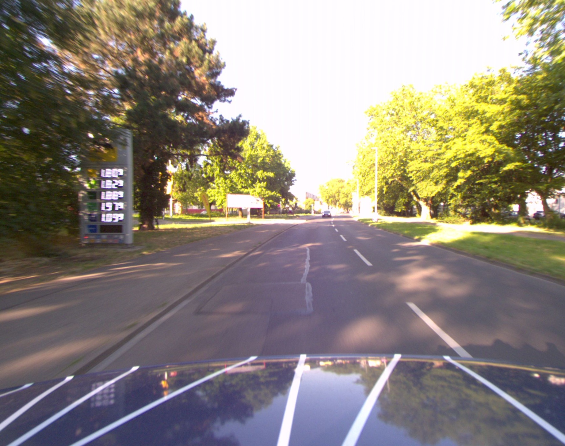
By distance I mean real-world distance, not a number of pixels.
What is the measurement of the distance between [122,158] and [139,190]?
252 inches

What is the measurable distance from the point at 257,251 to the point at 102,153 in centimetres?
641

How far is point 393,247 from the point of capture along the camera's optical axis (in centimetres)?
1043

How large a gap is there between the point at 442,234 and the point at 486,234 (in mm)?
2125

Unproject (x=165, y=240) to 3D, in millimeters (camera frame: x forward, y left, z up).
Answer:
(13238, 5265, -752)

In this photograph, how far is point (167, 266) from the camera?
813 centimetres

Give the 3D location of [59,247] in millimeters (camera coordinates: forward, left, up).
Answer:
(11055, 8173, -874)

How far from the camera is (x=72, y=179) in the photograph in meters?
10.5

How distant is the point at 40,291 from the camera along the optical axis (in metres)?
5.81

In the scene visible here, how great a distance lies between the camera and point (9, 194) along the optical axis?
25.2ft

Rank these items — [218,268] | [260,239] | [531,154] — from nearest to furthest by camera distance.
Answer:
1. [218,268]
2. [260,239]
3. [531,154]

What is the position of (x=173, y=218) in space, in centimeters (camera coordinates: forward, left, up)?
(3234, 1195, 55)

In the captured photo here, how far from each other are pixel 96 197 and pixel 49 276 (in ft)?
12.8

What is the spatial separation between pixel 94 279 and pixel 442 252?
10187 millimetres

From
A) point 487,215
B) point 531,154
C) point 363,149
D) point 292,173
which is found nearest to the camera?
point 531,154

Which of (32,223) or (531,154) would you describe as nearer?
(32,223)

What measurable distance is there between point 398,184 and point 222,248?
144 ft

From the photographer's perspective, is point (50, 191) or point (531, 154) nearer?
point (50, 191)

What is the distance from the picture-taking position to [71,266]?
7.93m

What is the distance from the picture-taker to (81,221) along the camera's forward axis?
1024 centimetres

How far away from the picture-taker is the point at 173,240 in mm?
13192

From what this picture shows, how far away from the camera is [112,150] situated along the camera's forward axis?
9.95 metres

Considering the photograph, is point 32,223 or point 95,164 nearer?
point 32,223
